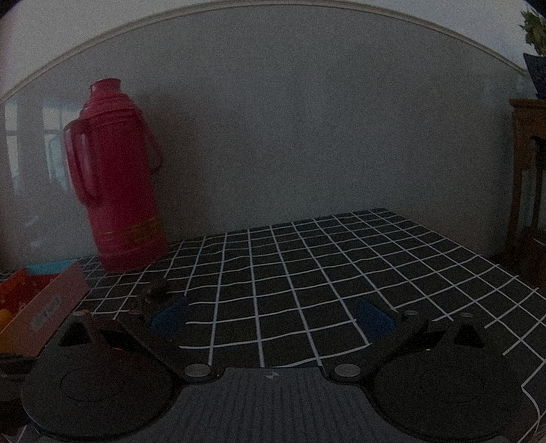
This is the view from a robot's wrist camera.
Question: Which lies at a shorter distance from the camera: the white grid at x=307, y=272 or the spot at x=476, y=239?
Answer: The white grid at x=307, y=272

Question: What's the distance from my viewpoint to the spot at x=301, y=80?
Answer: 47.5cm

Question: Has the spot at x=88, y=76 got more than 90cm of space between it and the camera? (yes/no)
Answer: No

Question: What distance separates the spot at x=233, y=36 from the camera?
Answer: 42.7cm

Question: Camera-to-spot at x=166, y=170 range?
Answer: 49.7cm

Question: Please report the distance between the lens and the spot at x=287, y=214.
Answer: 55.5cm

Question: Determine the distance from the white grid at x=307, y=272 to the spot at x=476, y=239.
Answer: 71.9cm

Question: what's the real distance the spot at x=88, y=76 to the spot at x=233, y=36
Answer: 35.6cm

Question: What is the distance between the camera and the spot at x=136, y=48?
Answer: 40.2cm

